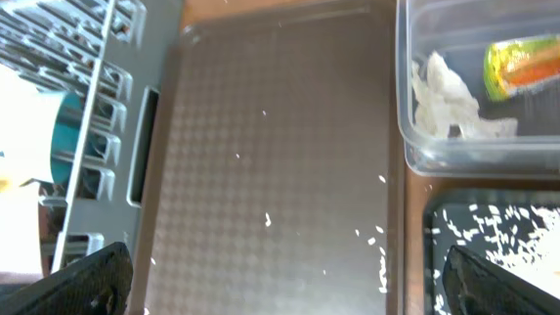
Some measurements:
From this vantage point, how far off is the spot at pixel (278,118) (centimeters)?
36 cm
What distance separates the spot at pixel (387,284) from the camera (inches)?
11 in
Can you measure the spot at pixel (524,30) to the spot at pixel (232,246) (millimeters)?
345 mm
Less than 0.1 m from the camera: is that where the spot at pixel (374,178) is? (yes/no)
No
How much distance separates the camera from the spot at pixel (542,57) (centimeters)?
26 cm
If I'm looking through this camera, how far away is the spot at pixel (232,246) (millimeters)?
345 mm
